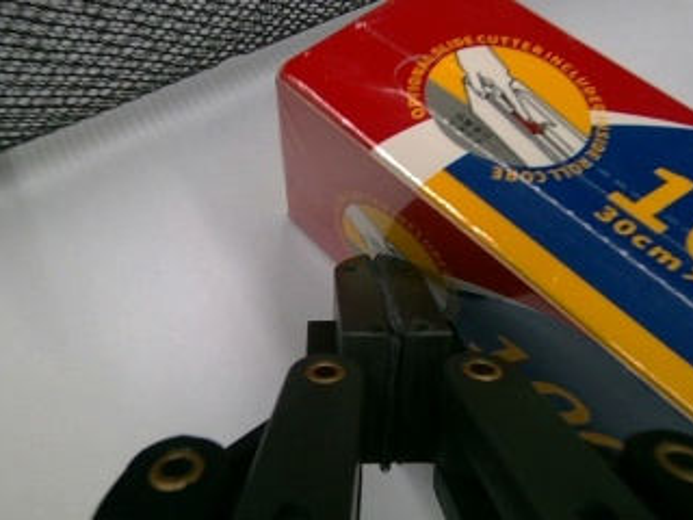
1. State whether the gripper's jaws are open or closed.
The gripper's jaws are closed.
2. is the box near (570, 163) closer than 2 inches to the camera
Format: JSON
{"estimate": false}
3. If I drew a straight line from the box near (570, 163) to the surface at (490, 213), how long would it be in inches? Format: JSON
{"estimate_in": 0.7}
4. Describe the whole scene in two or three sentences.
A glossy red, blue, yellow and white cardboard box lies on a smooth white surface, with a circular picture and lettering printed on it. A black gripper reaches in from the bottom of the view, in front of the box. Black mesh fills the top left corner.
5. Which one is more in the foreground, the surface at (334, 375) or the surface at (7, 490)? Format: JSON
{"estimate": "surface at (334, 375)"}
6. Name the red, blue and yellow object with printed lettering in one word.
Box
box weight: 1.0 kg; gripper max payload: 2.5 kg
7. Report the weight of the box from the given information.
1.0 kg
